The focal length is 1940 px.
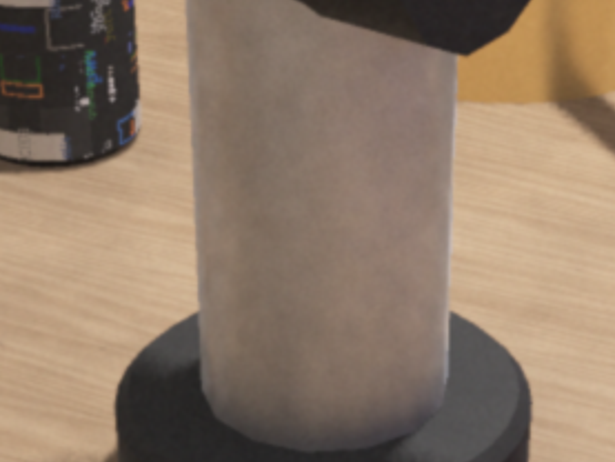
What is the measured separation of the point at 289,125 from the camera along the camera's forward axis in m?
0.485

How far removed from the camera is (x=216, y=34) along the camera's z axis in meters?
0.487

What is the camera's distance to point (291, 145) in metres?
0.488

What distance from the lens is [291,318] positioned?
512mm

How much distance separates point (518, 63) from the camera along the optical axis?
0.804 metres

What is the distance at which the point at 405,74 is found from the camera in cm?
48.4

